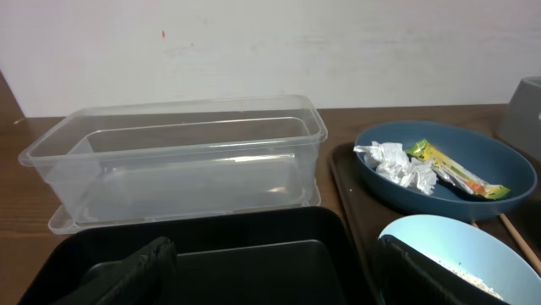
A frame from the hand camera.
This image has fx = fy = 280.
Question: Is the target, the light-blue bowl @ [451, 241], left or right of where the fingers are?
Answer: Right.

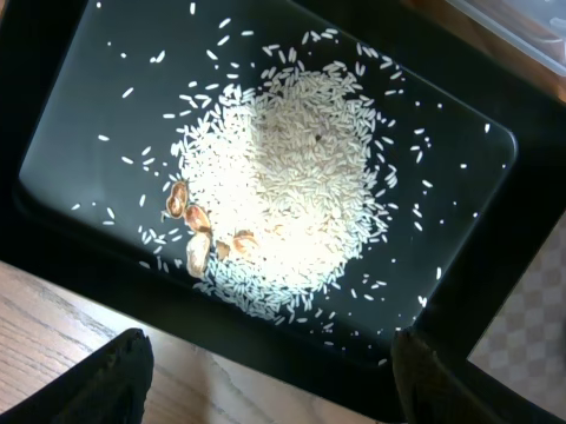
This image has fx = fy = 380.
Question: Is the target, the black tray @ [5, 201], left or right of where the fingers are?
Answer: Left.

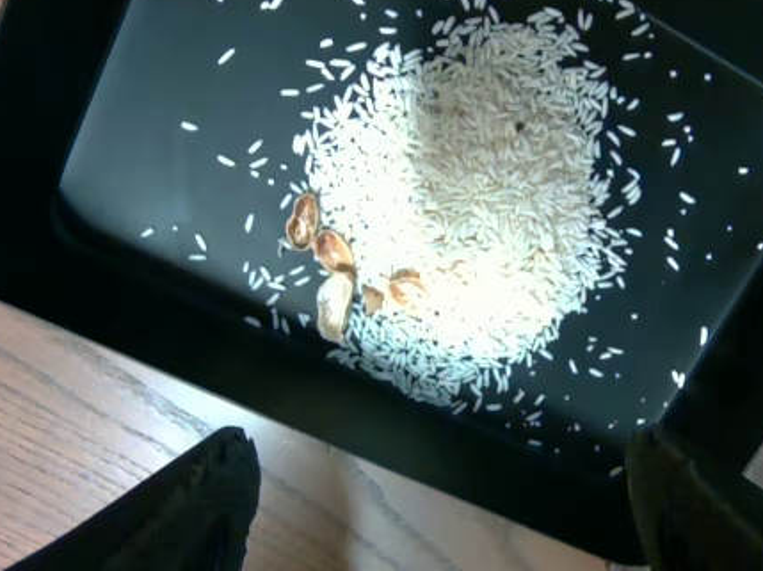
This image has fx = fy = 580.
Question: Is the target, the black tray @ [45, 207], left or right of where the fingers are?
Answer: Left.

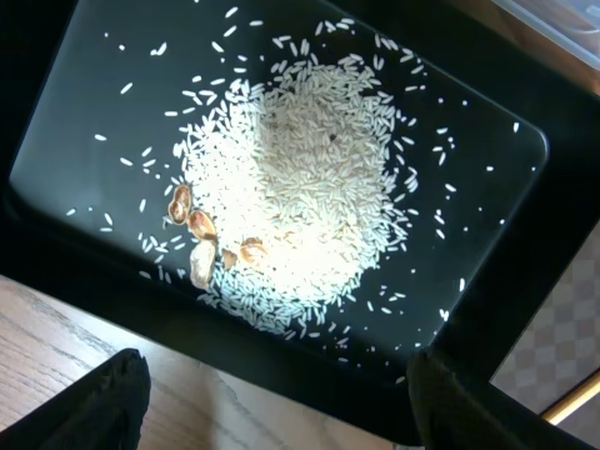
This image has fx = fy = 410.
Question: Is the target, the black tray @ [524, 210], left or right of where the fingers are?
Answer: Right.

